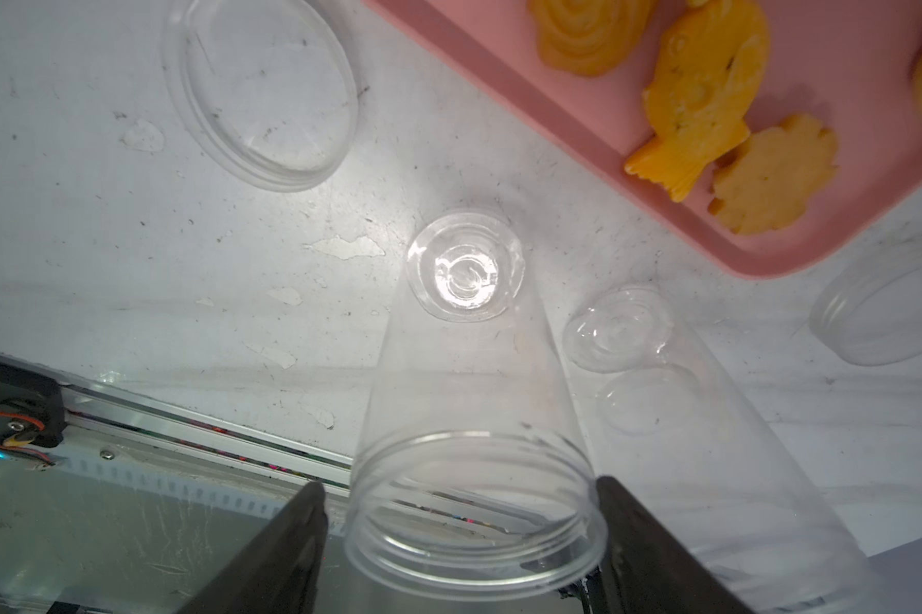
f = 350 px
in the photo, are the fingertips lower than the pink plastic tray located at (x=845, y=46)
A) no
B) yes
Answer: B)
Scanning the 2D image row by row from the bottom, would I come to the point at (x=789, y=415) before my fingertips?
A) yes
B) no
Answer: B)
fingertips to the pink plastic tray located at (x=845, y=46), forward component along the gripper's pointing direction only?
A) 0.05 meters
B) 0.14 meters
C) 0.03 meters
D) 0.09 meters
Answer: D)
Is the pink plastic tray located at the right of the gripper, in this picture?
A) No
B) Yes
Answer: B)
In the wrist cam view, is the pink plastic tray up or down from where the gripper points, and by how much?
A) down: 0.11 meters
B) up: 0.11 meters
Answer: B)
